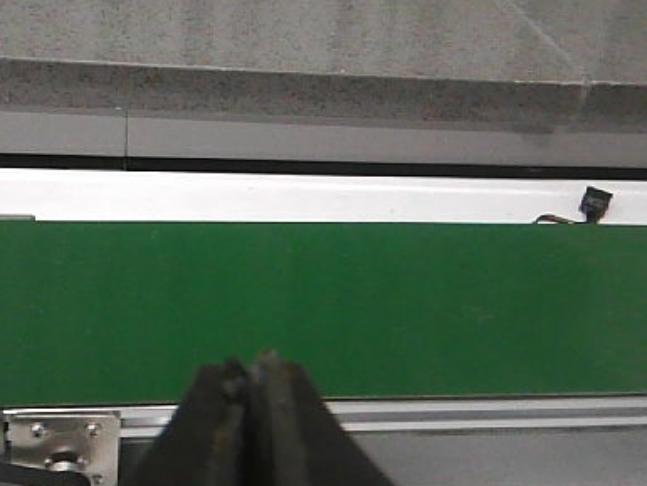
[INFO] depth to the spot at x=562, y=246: 20.9 inches
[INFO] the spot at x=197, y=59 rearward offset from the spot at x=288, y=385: 20.6 inches
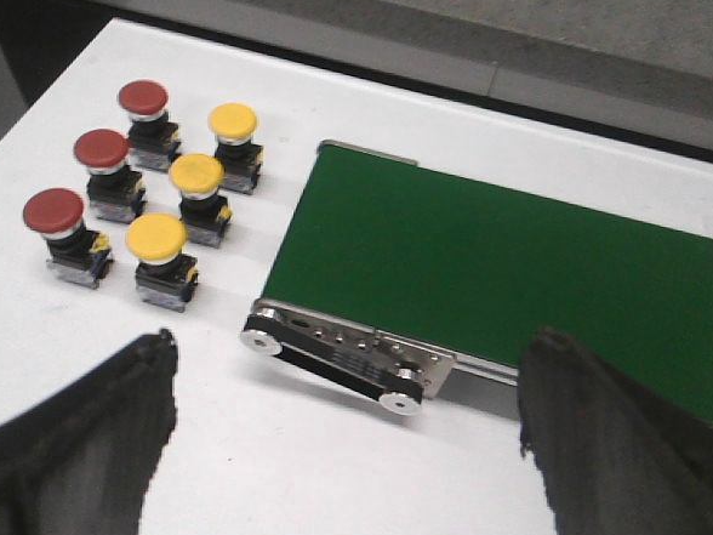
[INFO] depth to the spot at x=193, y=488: 14.9 inches
